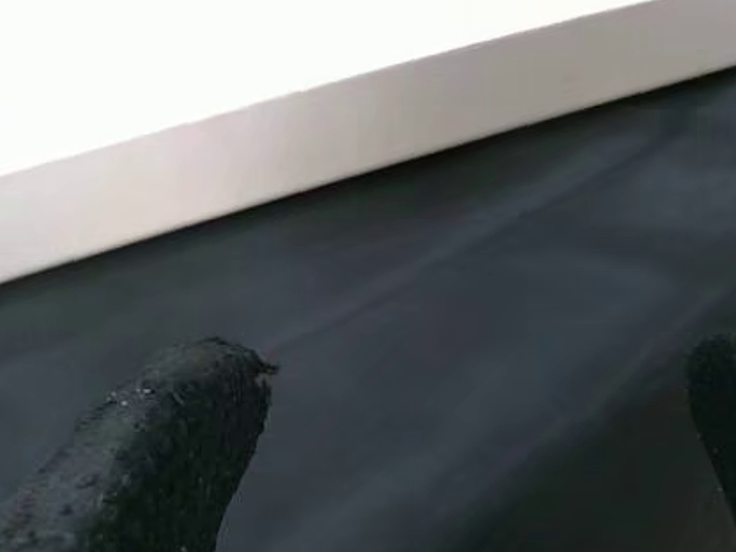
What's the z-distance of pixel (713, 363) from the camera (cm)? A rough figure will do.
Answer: Looks like 9 centimeters.
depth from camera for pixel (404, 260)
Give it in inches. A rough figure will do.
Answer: Pixel (404, 260) sits about 9 inches away.
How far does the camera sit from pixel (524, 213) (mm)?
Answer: It's about 231 millimeters away.
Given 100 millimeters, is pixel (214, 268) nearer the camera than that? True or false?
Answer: false
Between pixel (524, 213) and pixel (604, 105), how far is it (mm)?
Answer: Just about 74 millimeters.
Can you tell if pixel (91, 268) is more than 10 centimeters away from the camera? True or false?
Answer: true
